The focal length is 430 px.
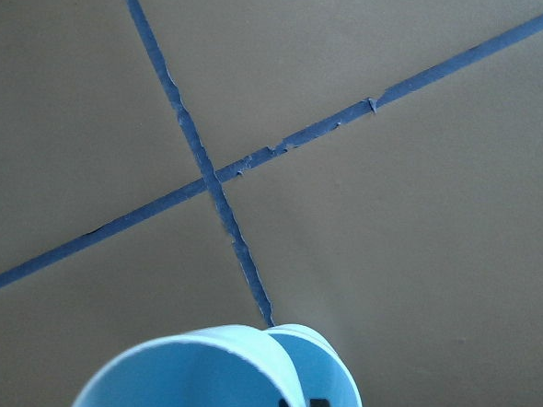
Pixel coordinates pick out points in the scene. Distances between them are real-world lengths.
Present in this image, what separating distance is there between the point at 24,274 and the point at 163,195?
12.2 centimetres

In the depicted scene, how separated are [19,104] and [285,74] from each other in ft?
0.698

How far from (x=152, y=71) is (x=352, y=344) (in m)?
0.245

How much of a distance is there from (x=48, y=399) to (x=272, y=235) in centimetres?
19.9

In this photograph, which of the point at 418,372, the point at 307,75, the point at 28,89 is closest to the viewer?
the point at 418,372

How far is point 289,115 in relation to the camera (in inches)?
11.95

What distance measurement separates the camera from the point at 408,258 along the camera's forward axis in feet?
0.926

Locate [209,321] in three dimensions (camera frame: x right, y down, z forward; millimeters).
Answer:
(-43, 82, 295)

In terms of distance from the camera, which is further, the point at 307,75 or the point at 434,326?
the point at 307,75

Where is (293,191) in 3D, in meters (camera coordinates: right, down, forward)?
(0.015, -0.009, 0.297)

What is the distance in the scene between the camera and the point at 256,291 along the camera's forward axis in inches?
11.54

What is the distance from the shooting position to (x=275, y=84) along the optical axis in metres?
0.308

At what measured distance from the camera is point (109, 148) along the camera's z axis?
32.0cm

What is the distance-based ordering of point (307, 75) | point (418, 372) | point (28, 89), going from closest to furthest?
point (418, 372), point (307, 75), point (28, 89)

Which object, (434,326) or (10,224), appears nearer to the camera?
(434,326)

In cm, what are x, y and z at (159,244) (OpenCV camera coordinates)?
(-8.0, 2.9, 30.6)

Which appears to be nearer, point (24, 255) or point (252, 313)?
point (252, 313)

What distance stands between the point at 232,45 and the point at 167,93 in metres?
0.060

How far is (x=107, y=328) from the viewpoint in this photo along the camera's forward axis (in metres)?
0.305

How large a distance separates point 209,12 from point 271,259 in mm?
192

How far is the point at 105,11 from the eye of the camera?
0.333 metres

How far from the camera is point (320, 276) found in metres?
0.289

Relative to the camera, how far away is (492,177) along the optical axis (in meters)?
0.280
